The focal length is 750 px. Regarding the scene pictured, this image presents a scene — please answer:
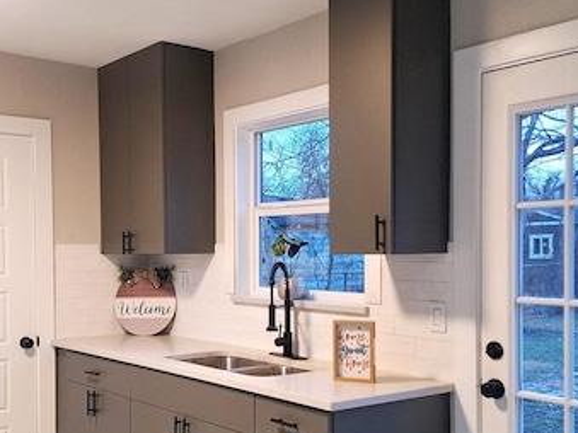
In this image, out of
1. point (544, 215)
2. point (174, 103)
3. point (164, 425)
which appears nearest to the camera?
point (544, 215)

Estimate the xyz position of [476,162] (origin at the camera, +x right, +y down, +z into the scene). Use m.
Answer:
(0.67, -0.19, 2.77)

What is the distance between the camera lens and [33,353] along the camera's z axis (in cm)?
395

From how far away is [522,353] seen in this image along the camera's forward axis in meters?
2.63

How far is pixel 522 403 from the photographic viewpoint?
2.62 metres

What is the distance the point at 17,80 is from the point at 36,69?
0.45ft

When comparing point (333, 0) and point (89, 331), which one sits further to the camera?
point (89, 331)

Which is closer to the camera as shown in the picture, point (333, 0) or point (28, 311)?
point (333, 0)

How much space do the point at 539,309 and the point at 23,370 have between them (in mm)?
2681

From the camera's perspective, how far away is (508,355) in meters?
2.65

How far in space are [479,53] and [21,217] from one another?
248 cm

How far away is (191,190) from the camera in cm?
390

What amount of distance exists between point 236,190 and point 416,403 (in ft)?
5.25

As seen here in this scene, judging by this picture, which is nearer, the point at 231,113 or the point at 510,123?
the point at 510,123

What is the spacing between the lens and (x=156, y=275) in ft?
14.1

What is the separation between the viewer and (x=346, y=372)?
2.82 metres

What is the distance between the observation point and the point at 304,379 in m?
2.80

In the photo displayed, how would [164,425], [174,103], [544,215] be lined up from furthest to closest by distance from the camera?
[174,103] > [164,425] > [544,215]

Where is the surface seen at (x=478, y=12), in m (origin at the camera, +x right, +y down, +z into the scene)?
(0.68, -0.73, 2.82)

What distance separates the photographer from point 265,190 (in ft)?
12.6

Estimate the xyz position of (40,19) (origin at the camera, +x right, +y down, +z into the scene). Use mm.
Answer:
(-1143, -901, 3422)

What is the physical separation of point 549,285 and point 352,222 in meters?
0.72

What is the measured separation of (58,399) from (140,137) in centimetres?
151
